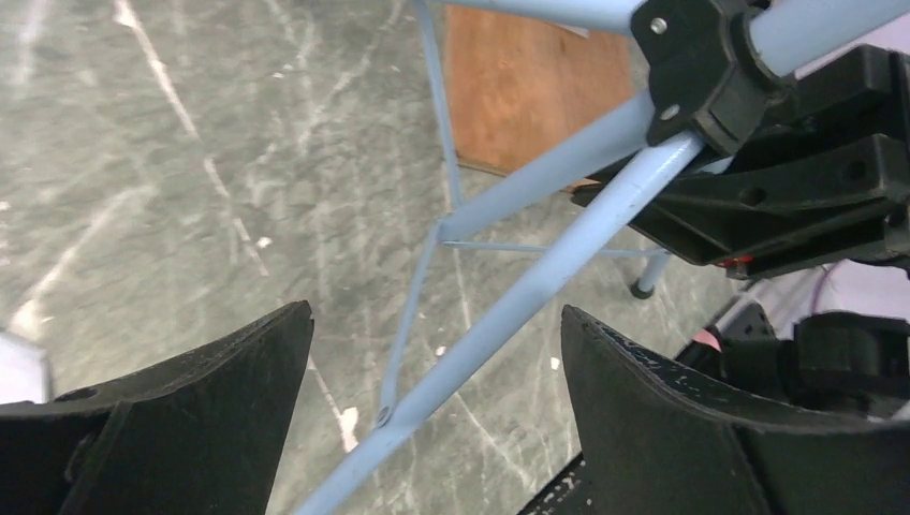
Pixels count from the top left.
### On screen, is the thin blue tripod leg at (658,161) positioned down or up compared with the wooden board at (539,77)?
down

### In the camera image, which side of the thin blue tripod leg at (658,161) is the gripper on: left or right?
left

### If the gripper wants to line up with the wooden board at (539,77), which way should it move laterally?
right

### If the wooden board at (539,77) were pushed to the thin blue tripod leg at (658,161), would it move closer to the viewer or farther from the viewer?
closer

